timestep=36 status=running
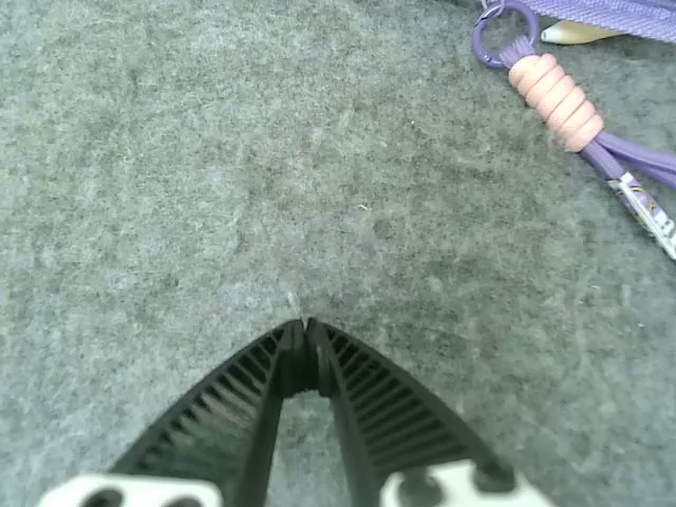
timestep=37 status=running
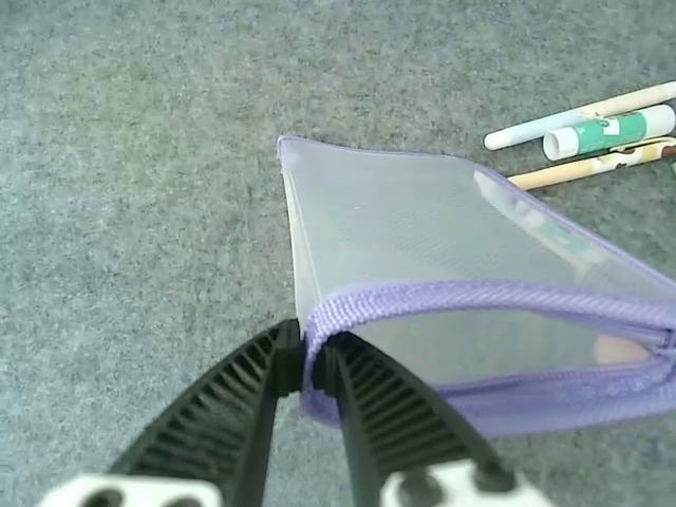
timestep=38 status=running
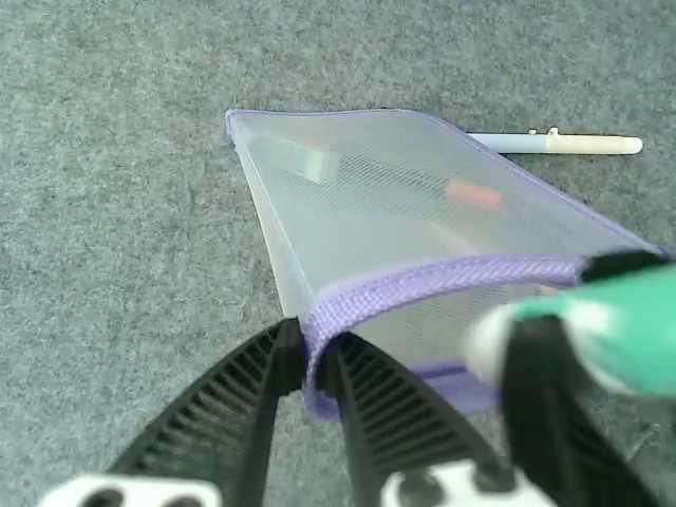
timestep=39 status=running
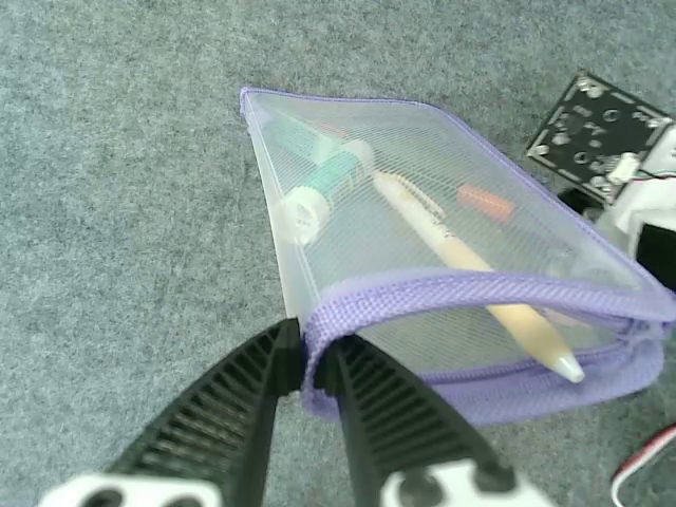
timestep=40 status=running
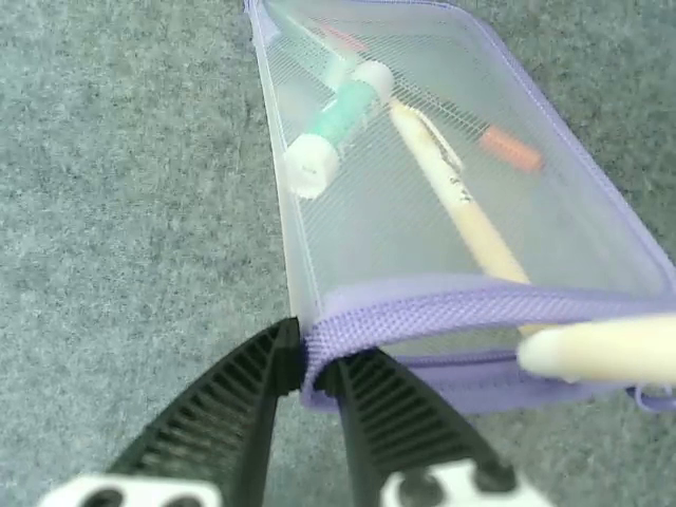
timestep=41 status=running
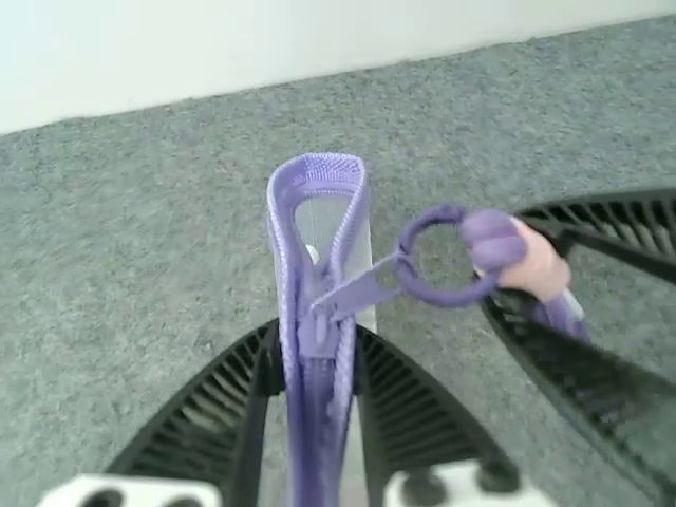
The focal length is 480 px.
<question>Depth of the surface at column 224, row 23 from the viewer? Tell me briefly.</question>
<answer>That's 40.7 centimeters.</answer>
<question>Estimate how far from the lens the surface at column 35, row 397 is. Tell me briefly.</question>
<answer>32.5 centimeters or so.</answer>
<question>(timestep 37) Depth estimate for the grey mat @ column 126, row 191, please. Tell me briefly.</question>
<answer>30.9 centimeters from the camera.</answer>
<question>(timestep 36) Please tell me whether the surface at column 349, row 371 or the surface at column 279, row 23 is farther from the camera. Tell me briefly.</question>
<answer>I'd go with the surface at column 279, row 23.</answer>
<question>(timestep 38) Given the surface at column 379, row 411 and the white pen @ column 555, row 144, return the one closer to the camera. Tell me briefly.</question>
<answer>The surface at column 379, row 411 is closest.</answer>
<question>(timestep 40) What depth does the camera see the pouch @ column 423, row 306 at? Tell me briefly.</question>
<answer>Roughly 11.8 centimeters from the viewpoint.</answer>
